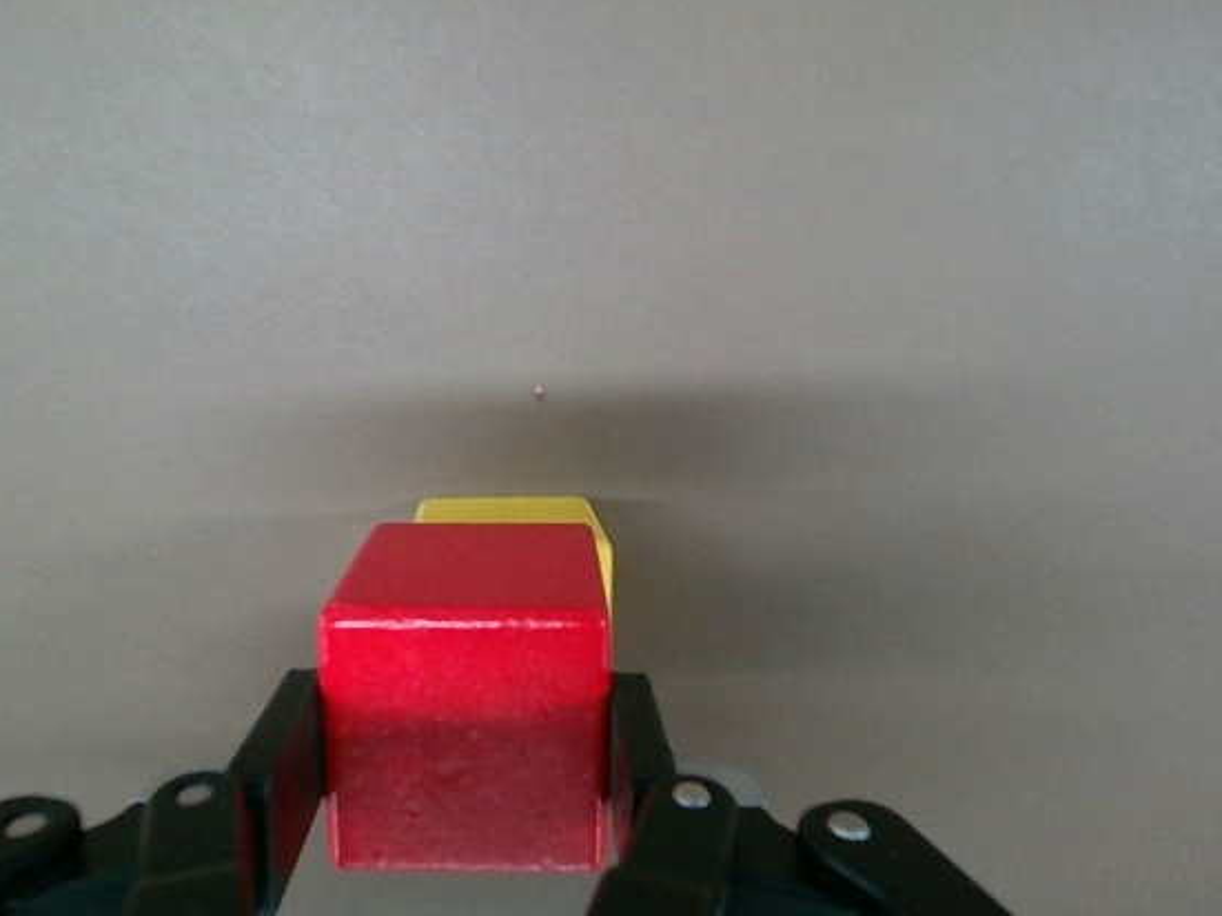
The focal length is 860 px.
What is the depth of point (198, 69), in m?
0.234
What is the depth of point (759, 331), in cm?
25.1
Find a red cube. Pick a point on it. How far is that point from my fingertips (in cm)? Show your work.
Where the fingertips would meet: at (465, 718), depth ≈ 16.4 cm
Red cube: at (462, 708), depth ≈ 14.9 cm
Ahead = object depth - fingertip depth = 14.9 - 16.4 = -1.5 cm
Right of the fingertips ≈ 0.0 cm
Down from the fingertips ≈ -0.8 cm
Distance = √(ahead² + right² + down²) = √((-1.5)² + 0.0² + (-0.8)²) = 1.7 cm
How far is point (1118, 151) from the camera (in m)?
0.248
